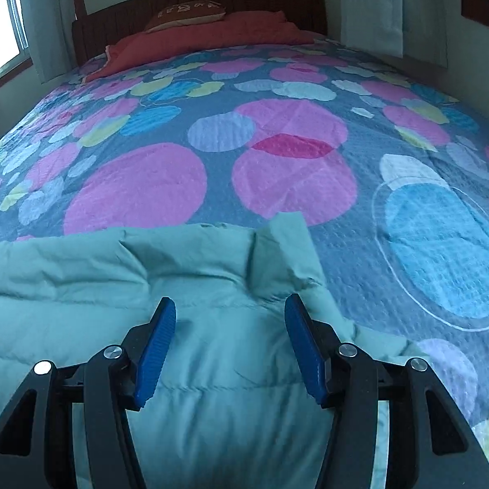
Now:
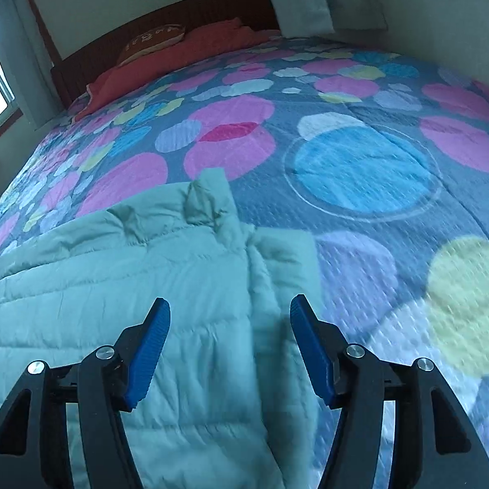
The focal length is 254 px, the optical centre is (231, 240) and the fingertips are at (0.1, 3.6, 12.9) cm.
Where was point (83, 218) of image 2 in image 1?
[80, 238]
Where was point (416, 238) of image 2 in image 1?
out of view
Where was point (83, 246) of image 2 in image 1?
[80, 291]
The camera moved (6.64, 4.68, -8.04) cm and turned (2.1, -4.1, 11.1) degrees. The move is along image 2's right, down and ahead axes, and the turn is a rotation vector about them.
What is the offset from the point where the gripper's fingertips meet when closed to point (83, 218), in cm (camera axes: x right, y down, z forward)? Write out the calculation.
Match in image 1: (80, 238)
Lens distortion: too large to triangulate
Estimated depth ≈ 22.9 cm
Right of the camera ≈ -15.3 cm
Down from the camera ≈ -2.3 cm
Offset = (right, down, depth) - fingertips = (-15.3, -2.3, 22.9) - (0.1, 3.6, 12.9) = (-15.4, -5.9, 10.0) cm
Between the fingers? no
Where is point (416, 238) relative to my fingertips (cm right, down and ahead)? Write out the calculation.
Match in image 1: out of view, so can't triangulate
Estimated depth ≈ 15.2 cm
Right of the camera ≈ 13.7 cm
Down from the camera ≈ -0.1 cm
Offset = (right, down, depth) - fingertips = (13.7, -0.1, 15.2) - (0.1, 3.6, 12.9) = (13.6, -3.7, 2.3) cm
Between the fingers? no
